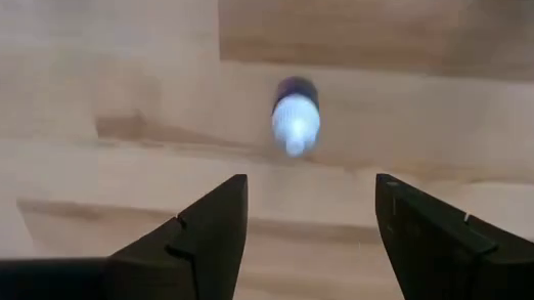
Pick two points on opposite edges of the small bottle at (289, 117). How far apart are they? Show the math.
Real size: about 1.7 cm
Edges: (272, 117), (319, 117)
Size in the image = 319 - 272 = 47 px
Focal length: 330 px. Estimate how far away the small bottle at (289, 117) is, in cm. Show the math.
Depth = focal length * real size / size in the image = 330 * 1.7 / 47 = 11.9 cm
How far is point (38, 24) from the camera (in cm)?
14.0
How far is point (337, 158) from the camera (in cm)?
16.1
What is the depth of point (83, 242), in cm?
19.8
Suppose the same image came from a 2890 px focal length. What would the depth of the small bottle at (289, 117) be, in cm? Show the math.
Depth = focal length * real size / size in the image = 2890 * 1.7 / 47 = 104.5 cm
